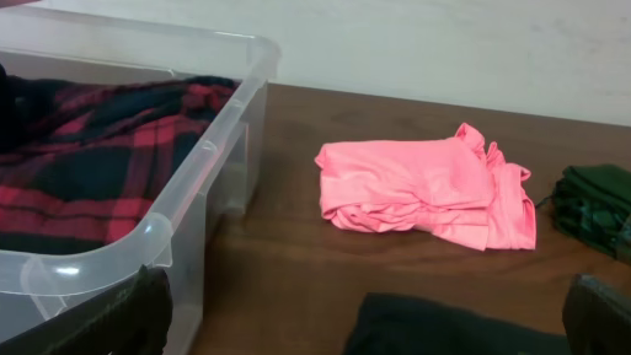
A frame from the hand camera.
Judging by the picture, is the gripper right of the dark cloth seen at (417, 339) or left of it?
left
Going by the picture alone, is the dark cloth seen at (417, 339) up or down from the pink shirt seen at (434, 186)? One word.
down
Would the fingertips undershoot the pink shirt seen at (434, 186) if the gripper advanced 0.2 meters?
yes
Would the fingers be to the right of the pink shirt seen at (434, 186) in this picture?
no
